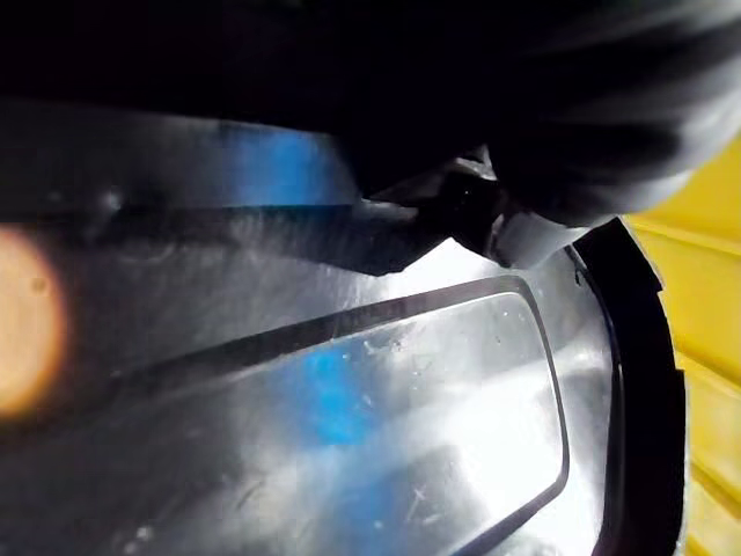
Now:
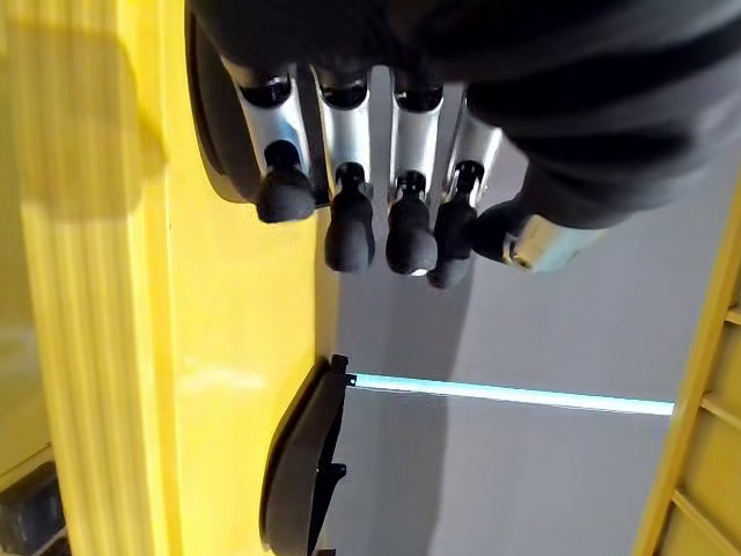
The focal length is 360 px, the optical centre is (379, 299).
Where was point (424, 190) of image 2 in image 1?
moved
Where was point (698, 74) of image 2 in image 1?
on the gripper
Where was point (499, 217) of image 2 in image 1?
on the gripper
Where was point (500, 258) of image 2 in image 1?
on the gripper
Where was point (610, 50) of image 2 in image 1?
on the gripper
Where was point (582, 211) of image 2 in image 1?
on the gripper
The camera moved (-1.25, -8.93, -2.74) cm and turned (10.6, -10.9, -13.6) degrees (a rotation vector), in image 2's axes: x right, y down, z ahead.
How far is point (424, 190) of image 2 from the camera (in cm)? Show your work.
Match in image 1: it moved, so can't triangulate
Depth ≈ 12.2 cm
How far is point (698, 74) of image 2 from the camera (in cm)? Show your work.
Match in image 1: it moves with the camera, so can't triangulate
Depth ≈ 4.0 cm
